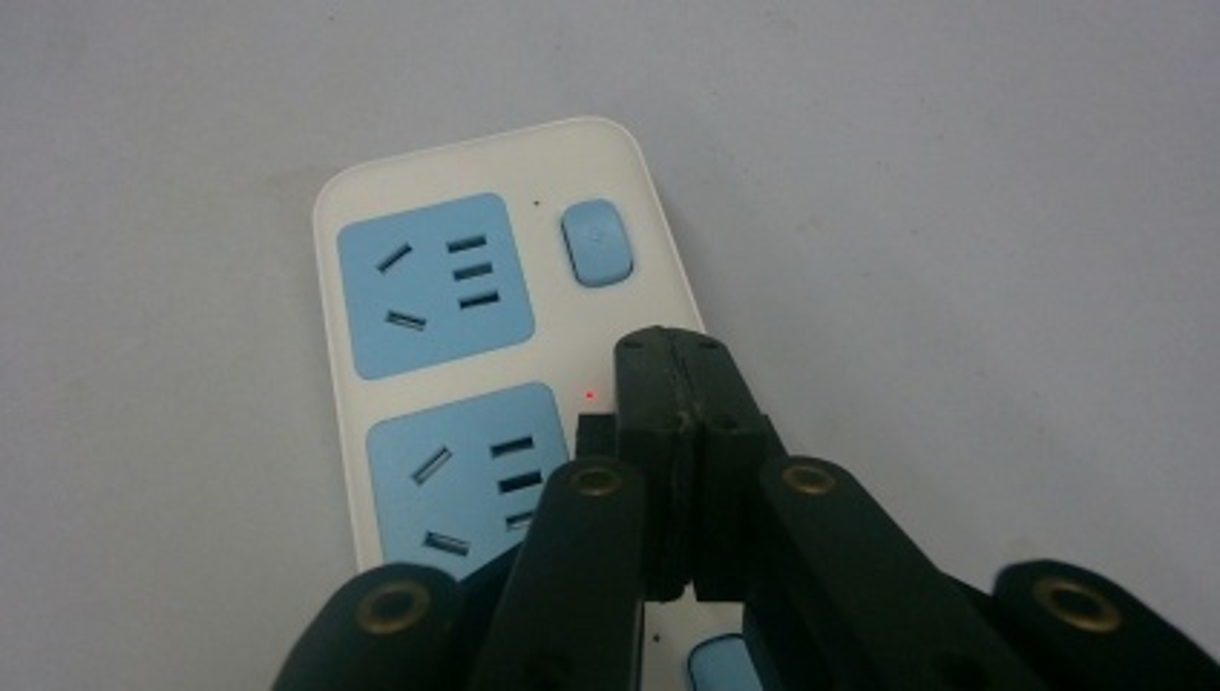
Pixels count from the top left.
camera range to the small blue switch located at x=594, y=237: 5 inches
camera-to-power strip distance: 5 inches
